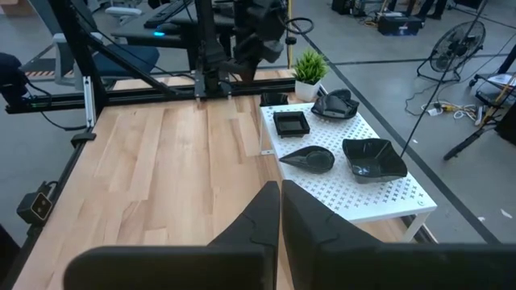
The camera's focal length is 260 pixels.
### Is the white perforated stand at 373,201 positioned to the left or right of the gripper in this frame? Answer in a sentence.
With the gripper as reference, the white perforated stand at 373,201 sits to the right.

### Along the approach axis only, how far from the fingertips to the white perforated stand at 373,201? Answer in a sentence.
The forward offset of the white perforated stand at 373,201 from the gripper's fingertips along the approach axis is 254 millimeters.

